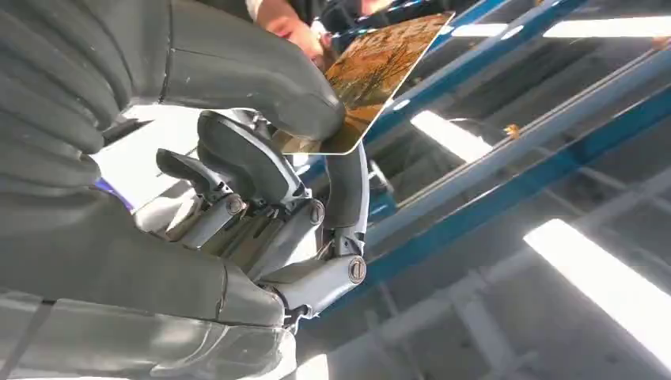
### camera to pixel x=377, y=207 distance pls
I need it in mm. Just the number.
2307

